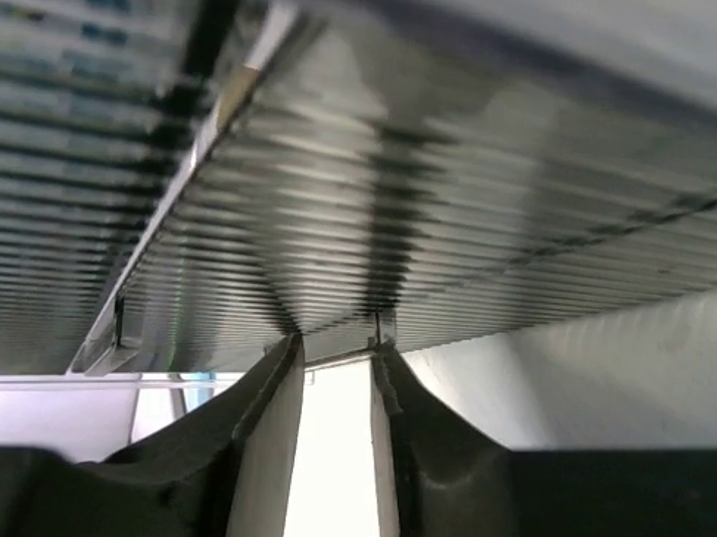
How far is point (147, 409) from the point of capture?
70.9 cm

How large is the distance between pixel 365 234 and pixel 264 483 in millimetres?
46

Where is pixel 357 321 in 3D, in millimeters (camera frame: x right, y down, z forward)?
(0, 14, 148)

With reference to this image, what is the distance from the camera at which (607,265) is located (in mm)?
107

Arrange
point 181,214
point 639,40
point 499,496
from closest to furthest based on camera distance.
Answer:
1. point 499,496
2. point 639,40
3. point 181,214

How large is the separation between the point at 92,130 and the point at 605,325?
116mm

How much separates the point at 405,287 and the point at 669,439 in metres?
0.06

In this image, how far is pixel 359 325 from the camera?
0.15m

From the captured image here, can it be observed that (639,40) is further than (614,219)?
No

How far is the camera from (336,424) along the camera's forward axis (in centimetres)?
25.5

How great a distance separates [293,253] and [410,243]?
2.0cm

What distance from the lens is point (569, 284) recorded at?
119 mm

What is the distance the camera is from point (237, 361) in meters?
0.21

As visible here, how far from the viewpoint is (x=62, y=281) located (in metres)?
0.12

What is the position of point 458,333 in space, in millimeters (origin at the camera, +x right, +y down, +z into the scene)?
(29, 19, 166)

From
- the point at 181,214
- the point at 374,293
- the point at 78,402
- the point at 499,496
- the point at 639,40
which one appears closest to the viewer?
the point at 499,496

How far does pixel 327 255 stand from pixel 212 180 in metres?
0.03

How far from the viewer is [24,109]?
0.06 m

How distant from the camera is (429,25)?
2.04 inches

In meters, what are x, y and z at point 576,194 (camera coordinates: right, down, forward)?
(0.030, -0.010, 0.080)

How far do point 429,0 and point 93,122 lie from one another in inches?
1.52

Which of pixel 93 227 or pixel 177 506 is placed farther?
pixel 93 227

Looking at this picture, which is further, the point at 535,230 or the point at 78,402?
the point at 78,402
